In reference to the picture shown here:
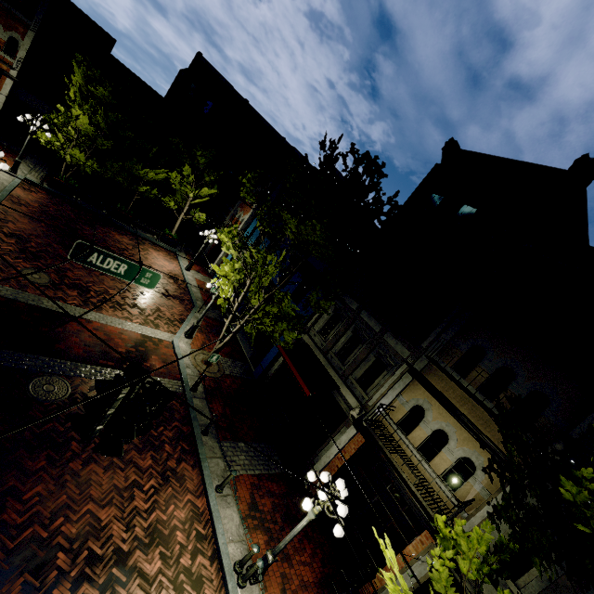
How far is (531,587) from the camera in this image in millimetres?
7047

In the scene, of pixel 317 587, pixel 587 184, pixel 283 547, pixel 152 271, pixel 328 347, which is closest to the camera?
pixel 152 271

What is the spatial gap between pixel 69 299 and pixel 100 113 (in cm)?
1247

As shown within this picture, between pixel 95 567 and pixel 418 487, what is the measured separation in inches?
343

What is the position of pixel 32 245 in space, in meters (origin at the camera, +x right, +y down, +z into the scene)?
(-11.70, -2.28, 13.16)

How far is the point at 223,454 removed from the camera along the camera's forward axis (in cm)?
946

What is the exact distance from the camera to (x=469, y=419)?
905 cm

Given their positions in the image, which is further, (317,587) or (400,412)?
(400,412)

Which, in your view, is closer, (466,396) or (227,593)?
(227,593)

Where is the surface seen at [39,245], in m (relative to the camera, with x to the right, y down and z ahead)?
(-11.67, -2.33, 13.46)

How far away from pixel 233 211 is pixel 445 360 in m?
21.2

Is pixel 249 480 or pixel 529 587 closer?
pixel 529 587

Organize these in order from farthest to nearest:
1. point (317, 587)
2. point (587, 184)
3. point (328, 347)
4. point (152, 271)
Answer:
1. point (328, 347)
2. point (587, 184)
3. point (317, 587)
4. point (152, 271)

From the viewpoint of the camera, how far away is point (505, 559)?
5.68 m

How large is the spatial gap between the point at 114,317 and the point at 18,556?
28.2 ft

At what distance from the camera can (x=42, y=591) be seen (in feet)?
17.5

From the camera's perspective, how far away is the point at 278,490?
10.5 m

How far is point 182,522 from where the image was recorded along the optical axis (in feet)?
25.4

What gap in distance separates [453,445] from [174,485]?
27.6 feet

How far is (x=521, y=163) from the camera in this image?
34.1ft

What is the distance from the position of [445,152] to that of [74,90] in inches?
822

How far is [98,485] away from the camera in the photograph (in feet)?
23.7

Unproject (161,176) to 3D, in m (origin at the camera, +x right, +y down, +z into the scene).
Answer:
(-9.71, -8.58, 21.20)
